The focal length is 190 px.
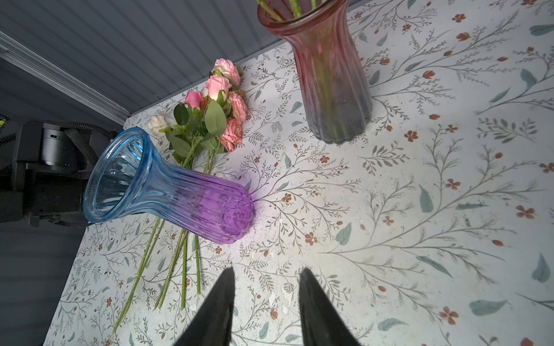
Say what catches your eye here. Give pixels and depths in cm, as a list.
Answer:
- pink vase (329,75): 22.4 cm
- blue-and-purple vase (167,192): 22.3 cm

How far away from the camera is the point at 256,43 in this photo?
1.830 feet

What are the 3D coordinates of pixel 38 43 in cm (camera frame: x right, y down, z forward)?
(-67.7, -34.8, 57.6)

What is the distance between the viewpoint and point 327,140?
1.069ft

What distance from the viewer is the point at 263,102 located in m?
0.463

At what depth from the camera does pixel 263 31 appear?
1.738ft

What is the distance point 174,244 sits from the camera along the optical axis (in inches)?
16.86

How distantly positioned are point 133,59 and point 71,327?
711 millimetres

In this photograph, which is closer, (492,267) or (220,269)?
(492,267)

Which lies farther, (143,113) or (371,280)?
(143,113)

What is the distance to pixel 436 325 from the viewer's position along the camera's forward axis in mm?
210

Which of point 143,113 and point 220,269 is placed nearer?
point 220,269

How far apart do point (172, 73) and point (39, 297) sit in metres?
0.740

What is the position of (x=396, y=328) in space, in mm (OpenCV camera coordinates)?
(150, 172, 223)

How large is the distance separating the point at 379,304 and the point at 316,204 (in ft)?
0.461

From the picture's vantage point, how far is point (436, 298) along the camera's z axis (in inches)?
8.54

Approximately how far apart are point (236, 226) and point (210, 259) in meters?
0.112

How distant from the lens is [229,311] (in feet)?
0.276
